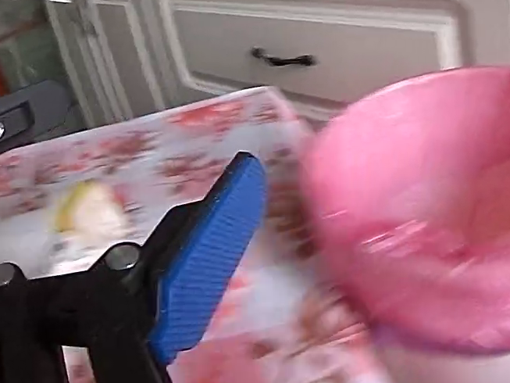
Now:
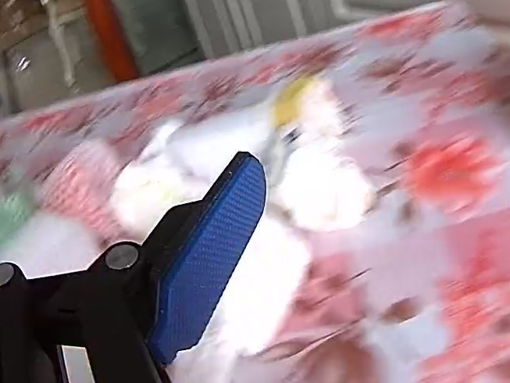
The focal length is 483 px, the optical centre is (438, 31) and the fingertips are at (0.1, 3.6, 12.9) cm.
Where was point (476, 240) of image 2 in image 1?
[207, 363]
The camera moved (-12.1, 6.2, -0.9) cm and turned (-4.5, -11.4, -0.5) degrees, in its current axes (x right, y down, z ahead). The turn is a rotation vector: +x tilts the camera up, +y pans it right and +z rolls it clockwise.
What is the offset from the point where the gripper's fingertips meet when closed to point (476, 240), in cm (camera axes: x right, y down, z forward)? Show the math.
Same point in image 1: (207, 363)
Lens distortion: too large to triangulate
Depth ≈ 27.1 cm
Right of the camera ≈ 2.3 cm
Down from the camera ≈ 12.6 cm
From the fingertips = (right, down, depth) − fingertips = (2.3, 12.6, 27.1) − (0.1, 3.6, 12.9) = (2.2, 9.0, 14.2) cm
Between the fingers? no
